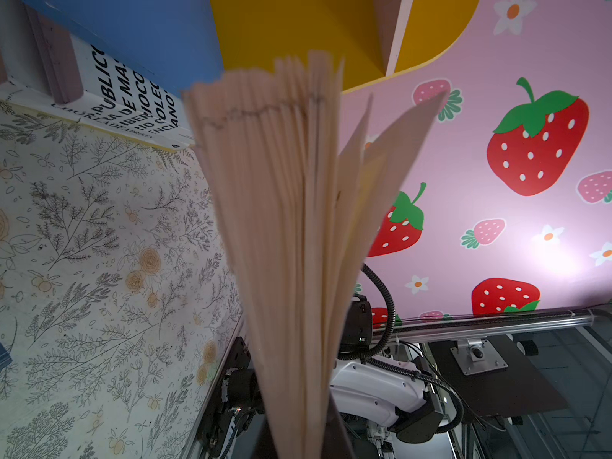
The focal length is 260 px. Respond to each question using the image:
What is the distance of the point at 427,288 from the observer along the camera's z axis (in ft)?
2.346

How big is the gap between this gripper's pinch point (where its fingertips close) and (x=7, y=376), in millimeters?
294

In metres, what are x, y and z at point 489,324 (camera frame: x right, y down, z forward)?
(0.517, 0.252, 0.719)

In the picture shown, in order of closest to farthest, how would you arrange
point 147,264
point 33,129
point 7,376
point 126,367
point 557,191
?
point 7,376 → point 33,129 → point 126,367 → point 147,264 → point 557,191

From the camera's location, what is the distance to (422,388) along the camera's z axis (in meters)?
0.381

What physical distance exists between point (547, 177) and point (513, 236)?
136 mm

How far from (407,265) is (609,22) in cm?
53.0

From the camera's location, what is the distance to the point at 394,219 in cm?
63.9

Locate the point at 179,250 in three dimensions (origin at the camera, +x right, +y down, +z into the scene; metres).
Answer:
(-0.227, 0.036, 0.458)

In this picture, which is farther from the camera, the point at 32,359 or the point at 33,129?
the point at 33,129

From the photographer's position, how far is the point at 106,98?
27.2 cm

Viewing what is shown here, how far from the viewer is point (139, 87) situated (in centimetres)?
31.7

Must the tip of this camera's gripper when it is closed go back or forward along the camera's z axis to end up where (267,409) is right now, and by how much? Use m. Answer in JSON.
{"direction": "back", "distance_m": 0.025}

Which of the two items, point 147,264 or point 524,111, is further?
point 524,111

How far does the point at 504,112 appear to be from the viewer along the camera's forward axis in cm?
51.8

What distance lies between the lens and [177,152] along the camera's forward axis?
0.508 meters

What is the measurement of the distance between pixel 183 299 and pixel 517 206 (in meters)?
0.726

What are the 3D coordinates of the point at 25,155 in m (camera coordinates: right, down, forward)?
(-0.292, -0.073, 0.267)

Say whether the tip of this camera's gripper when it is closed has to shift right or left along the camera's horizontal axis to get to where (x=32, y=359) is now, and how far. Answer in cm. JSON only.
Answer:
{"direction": "left", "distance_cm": 25.7}

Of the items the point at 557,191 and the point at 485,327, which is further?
the point at 485,327

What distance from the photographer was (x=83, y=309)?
0.286 m

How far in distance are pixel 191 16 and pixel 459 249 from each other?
0.697 meters

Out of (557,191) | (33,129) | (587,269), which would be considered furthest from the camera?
(587,269)

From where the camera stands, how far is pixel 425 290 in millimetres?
719

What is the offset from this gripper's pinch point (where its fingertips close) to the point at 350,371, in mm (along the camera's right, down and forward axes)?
(61, 121, 241)

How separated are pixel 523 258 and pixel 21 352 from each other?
0.906 meters

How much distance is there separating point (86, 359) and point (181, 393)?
0.165 meters
